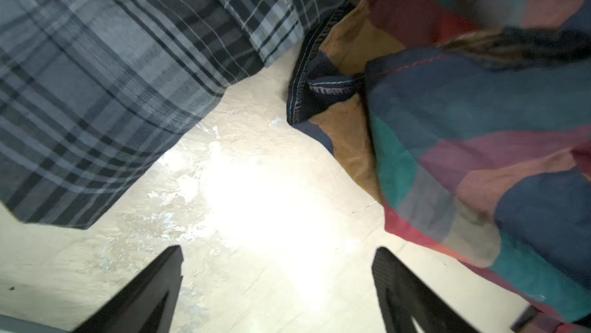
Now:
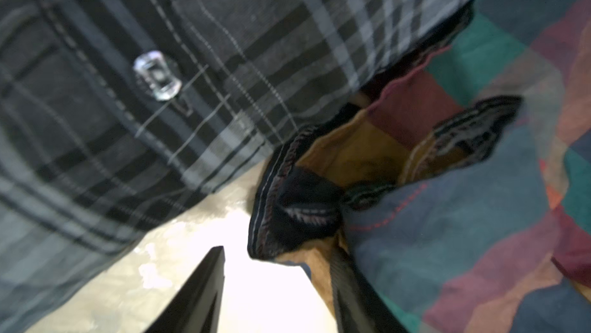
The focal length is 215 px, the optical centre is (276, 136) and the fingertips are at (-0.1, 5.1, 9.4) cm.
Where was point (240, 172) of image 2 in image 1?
[282, 47]
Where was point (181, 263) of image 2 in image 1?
[239, 141]
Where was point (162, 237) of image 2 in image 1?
[224, 120]
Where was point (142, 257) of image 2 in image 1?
[211, 136]
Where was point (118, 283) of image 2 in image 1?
[193, 157]
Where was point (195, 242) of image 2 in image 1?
[246, 124]
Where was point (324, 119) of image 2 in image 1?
[337, 3]
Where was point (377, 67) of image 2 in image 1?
out of view
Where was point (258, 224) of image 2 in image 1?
[293, 104]
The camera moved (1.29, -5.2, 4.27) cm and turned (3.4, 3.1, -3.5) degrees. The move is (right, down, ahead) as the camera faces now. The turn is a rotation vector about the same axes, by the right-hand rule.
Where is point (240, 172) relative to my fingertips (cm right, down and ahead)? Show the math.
In image 1: (282, 47)
Lens distortion: small, but non-square pixels can throw off triangulation
Depth ≈ 8.1 cm
Right of the camera = (x - centre x) · depth / focal length = (240 - 276) · 8.1 / 215 = -1.4 cm
Down from the camera = (y - centre y) · depth / focal length = (172 - 136) · 8.1 / 215 = 1.4 cm
Offset = (right, down, depth) - fingertips = (-1.4, 1.4, 8.1) - (-0.1, 5.1, 9.4) = (-1.3, -3.7, -1.3) cm
Between the fingers? no
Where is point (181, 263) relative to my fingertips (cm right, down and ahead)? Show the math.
In image 1: (239, 141)
Lens distortion: small
Without the rotation = (239, 141) rotated by (-3.4, -3.1, 3.5) degrees = (226, 151)
Disparity in y = 151 - 263 = -112 px
Pixels from centre = 151 - 136 = 15 px
Depth = (focal length · move down - pixels from centre · move ahead) / disparity = (215 · (-5.2) - 15 · 4.27) / (-112) = (-1118 - 64.05) / (-112) = -1182.05 / (-112) = 10.6 cm
Right of the camera ≈ -4.6 cm
Down from the camera ≈ 5.9 cm
Offset = (right, down, depth) - fingertips = (-4.6, 5.9, 10.6) - (-0.1, 5.1, 9.4) = (-4.5, 0.8, 1.2) cm
Between the fingers? maybe
